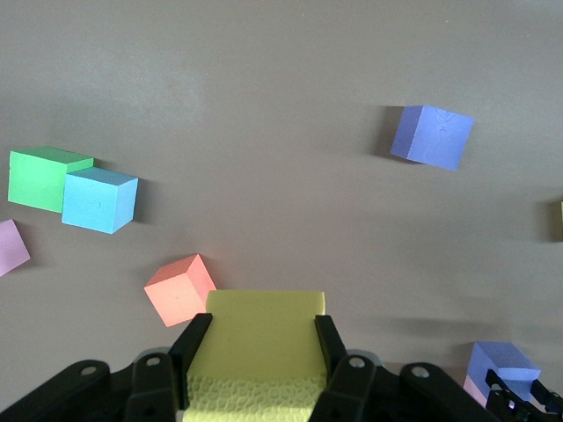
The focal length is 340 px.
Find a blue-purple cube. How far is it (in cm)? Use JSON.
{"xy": [433, 134], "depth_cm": 37.5}
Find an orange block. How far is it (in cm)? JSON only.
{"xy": [179, 287], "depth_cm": 42.0}
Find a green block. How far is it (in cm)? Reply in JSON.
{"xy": [38, 169], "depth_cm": 37.8}
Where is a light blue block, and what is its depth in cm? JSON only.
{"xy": [98, 202], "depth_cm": 38.8}
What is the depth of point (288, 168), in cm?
44.3
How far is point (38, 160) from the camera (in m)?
0.376
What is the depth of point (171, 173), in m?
0.442
